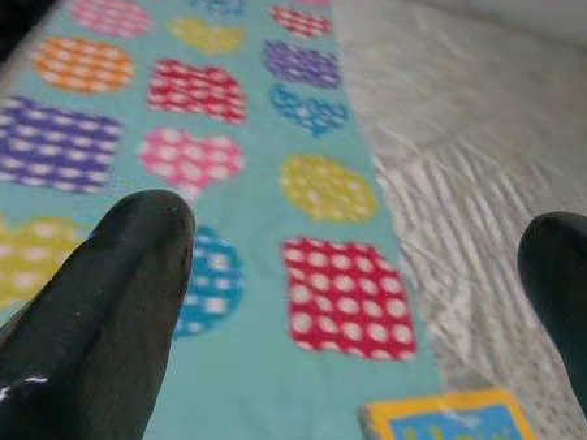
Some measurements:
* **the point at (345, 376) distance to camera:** 48.5 cm
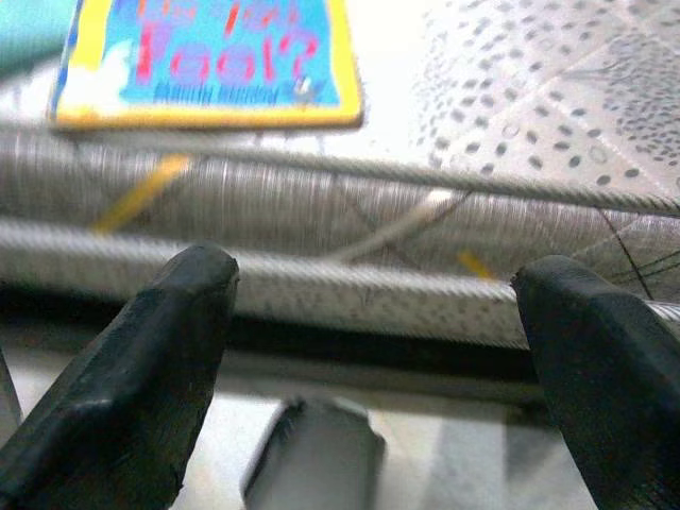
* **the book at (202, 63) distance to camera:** 26.1 cm
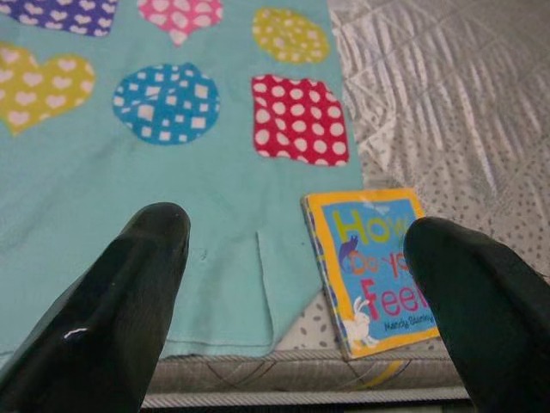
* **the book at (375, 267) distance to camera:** 41.1 cm
